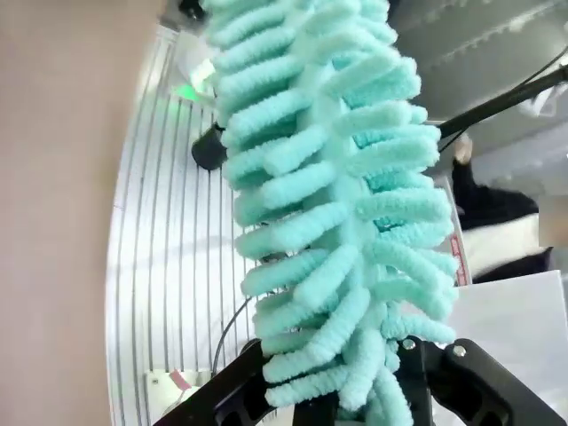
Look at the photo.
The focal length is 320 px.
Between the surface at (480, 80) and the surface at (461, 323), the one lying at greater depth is the surface at (480, 80).
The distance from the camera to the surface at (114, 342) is 44.3 centimeters.
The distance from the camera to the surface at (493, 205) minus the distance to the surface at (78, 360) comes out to 90.5 centimeters.
